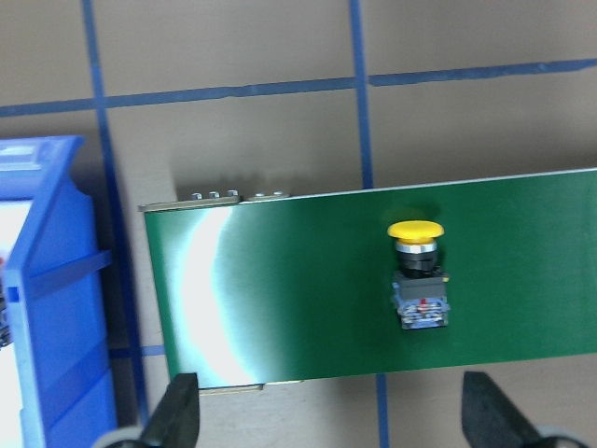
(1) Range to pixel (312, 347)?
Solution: around 35.5 cm
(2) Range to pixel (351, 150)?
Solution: around 40.5 cm
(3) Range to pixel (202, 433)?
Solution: around 43.7 cm
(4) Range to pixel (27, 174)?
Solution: around 34.6 cm
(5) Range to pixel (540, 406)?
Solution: around 43.6 cm
